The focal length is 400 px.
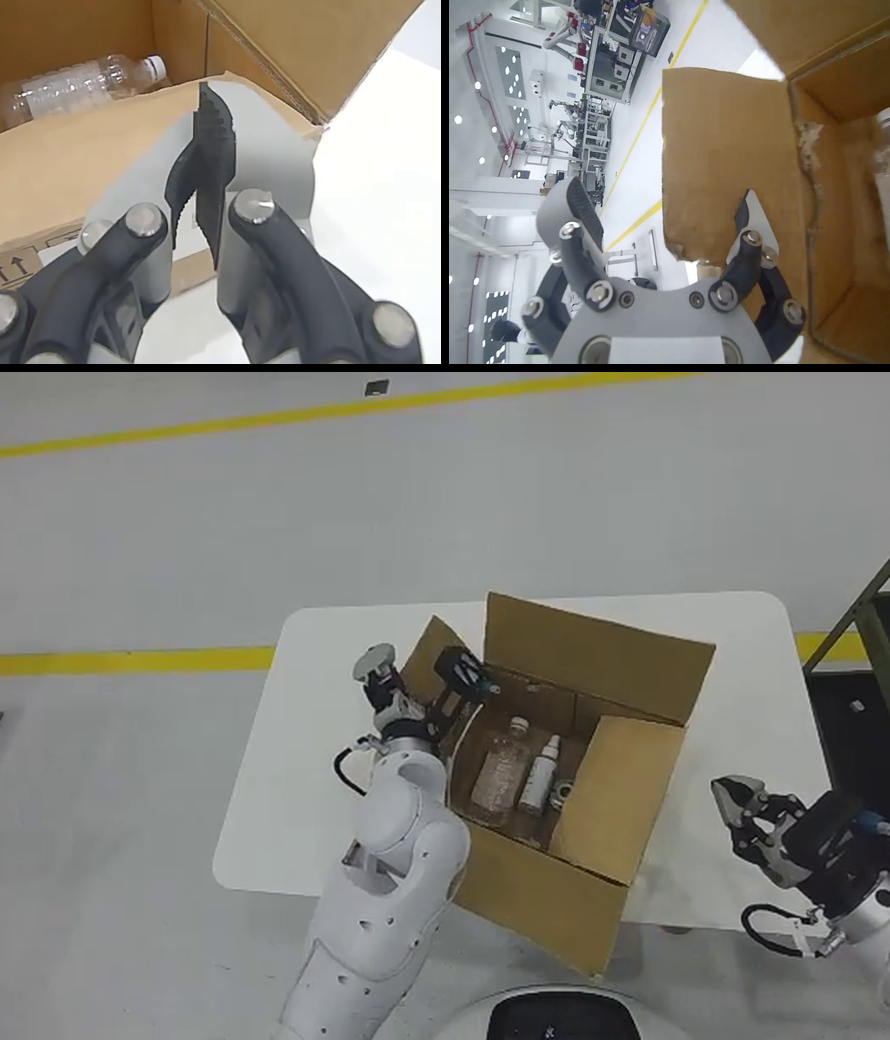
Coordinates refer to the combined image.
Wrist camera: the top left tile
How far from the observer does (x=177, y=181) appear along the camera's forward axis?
9.9 centimetres

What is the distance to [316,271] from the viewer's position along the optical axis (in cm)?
7.6

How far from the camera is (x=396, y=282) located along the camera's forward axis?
366mm

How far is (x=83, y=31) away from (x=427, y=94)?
427mm

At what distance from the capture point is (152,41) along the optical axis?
474mm

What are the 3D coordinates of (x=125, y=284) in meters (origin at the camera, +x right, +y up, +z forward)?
(-0.018, -0.019, 0.078)

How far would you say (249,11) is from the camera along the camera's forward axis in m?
0.304

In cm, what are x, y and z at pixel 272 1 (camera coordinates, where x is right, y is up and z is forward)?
(3.7, 13.3, 28.5)

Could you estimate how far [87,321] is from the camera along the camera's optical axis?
0.068 metres

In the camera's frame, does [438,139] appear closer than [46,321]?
No

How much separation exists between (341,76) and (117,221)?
20.6cm

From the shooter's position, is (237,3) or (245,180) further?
(237,3)

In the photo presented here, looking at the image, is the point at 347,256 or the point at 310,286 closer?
the point at 310,286

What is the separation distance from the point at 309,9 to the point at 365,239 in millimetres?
224

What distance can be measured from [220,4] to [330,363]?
31.7 centimetres

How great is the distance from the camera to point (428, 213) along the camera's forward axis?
40.5 cm

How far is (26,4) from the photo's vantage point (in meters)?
0.385
